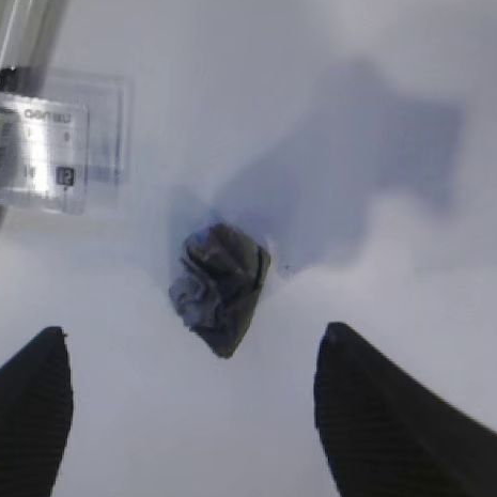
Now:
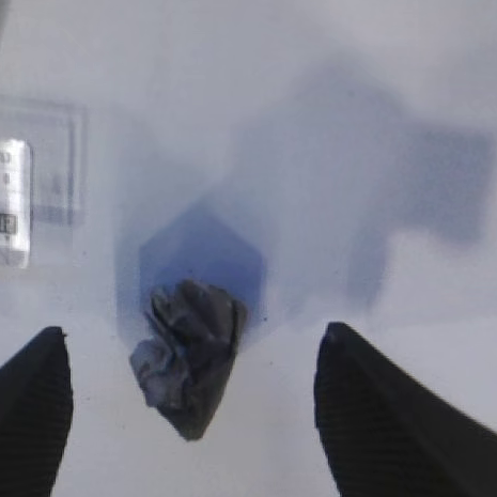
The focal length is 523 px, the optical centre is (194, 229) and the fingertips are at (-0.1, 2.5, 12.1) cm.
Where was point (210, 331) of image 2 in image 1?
[239, 266]
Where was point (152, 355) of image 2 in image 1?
[188, 288]
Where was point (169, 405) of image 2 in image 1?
[203, 325]
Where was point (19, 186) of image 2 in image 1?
[77, 143]
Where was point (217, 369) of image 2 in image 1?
[245, 297]
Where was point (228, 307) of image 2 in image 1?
[254, 249]
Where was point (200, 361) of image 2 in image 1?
[230, 292]
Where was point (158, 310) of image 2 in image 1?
[193, 253]
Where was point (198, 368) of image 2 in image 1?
[228, 297]
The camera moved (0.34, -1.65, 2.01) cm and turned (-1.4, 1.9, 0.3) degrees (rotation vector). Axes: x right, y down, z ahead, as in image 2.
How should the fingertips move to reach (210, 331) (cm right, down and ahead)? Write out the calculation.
Match in image 1: (239, 266)
Lens distortion: small
With the camera's turn undone = (239, 266) rotated by (1.4, -1.9, -0.3) degrees = (222, 253)
Parallax in y = 253 - 331 = -78 px
Pixels from centre = 253 - 229 = 24 px
Depth = (focal length × move down - pixels from centre × move ahead) / parallax = (523 × (-1.65) - 24 × 2.01) / (-78) = (-862.95 - 48.24) / (-78) = -911.19 / (-78) = 11.7 cm
Right of the camera = (x - centre x) × depth / focal length = (210 - 194) × 11.7 / 523 = 0.4 cm
Down from the camera = (y - centre y) × depth / focal length = (331 - 229) × 11.7 / 523 = 2.3 cm
From the fingertips = (right, down, depth) - fingertips = (0.4, 2.3, 11.7) - (-0.1, 2.5, 12.1) = (0.5, -0.2, -0.4) cm
Would closing now pinch that exact spot? yes
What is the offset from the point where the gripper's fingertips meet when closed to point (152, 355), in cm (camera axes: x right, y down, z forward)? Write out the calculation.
Match in image 1: (188, 288)
Lens distortion: small
With the camera's turn undone = (188, 288) rotated by (1.4, -1.9, -0.3) degrees = (171, 275)
Parallax in y = 275 - 355 = -80 px
Pixels from centre = 275 - 229 = 46 px
Depth = (focal length × move down - pixels from centre × move ahead) / parallax = (523 × (-1.65) - 46 × 2.01) / (-80) = (-862.95 - 92.46) / (-80) = -955.41 / (-80) = 11.9 cm
Right of the camera = (x - centre x) × depth / focal length = (152 - 194) × 11.9 / 523 = -1.0 cm
Down from the camera = (y - centre y) × depth / focal length = (355 - 229) × 11.9 / 523 = 2.9 cm
From the fingertips = (right, down, depth) - fingertips = (-1.0, 2.9, 11.9) - (-0.1, 2.5, 12.1) = (-0.9, 0.4, -0.2) cm
Would closing now pinch that exact spot? yes
